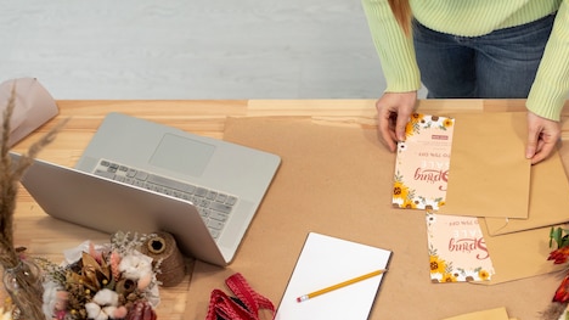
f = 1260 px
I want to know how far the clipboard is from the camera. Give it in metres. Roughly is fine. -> The z-distance from the camera to the clipboard is 1.9 metres.
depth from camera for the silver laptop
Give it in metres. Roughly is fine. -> The camera is separated from the silver laptop by 2.0 metres.
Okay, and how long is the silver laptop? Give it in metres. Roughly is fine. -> At its longest, the silver laptop measures roughly 0.4 metres.
